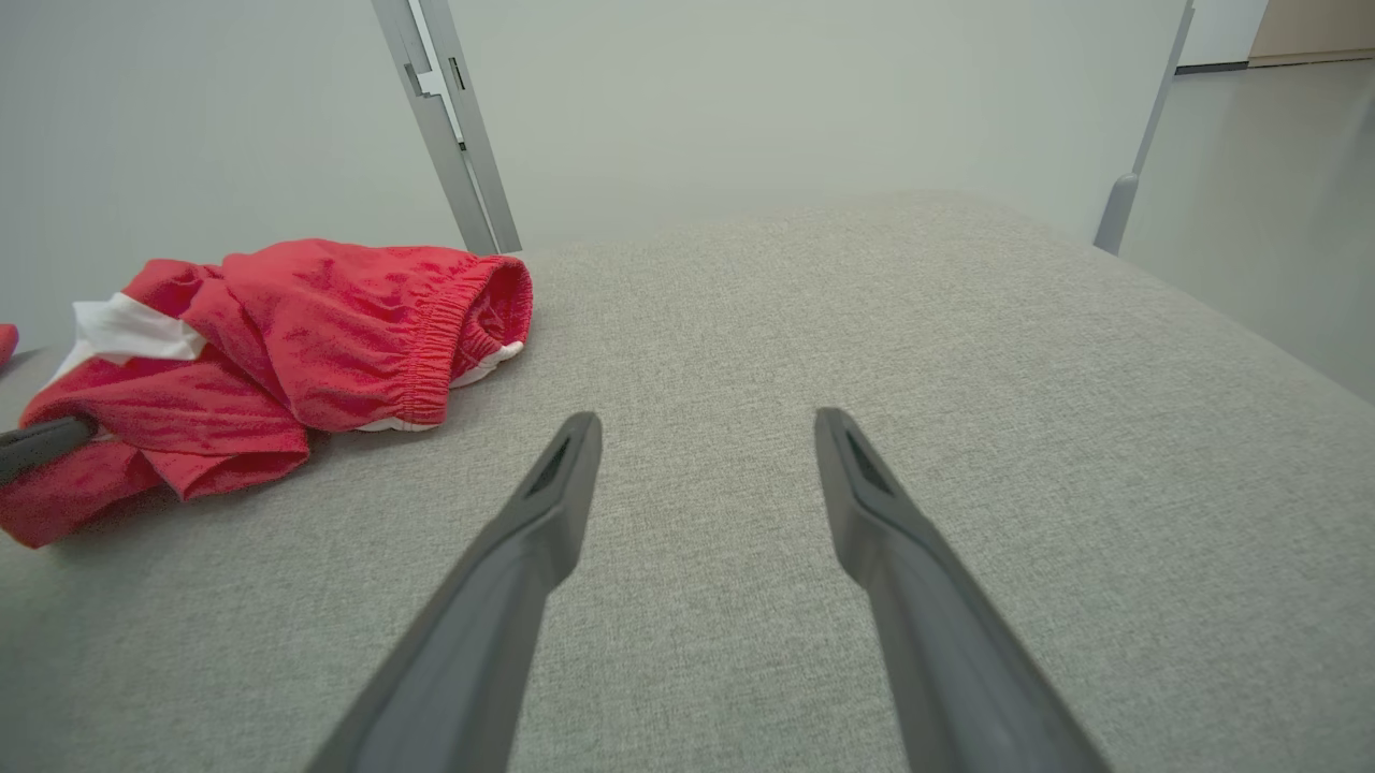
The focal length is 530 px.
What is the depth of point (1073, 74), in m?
0.74
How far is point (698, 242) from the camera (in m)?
0.43
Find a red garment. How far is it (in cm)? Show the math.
Position in the image: (346, 329)
Opposite edges: (224, 261), (285, 474)
Span in pixels = sqrt((285 - 224)**2 + (474 - 261)**2) = 222 px
Physical span ~ 10.0 cm
Depth = focal length * physical span / span in pixels = 530 * 10.0 / 222 = 23.9 cm
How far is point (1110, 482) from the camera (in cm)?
20.8
